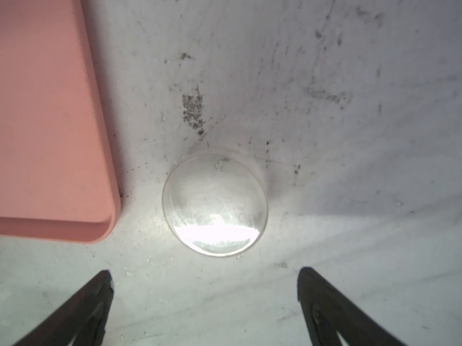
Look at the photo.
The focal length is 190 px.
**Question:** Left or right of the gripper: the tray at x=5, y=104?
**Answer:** left

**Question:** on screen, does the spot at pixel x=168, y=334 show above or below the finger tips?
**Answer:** below

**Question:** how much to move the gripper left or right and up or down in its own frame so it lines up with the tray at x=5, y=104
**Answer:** 14.9 cm to the left, then 6.3 cm up

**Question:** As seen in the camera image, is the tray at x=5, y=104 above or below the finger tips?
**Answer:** above

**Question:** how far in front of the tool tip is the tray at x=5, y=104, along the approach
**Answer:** about 8.5 cm

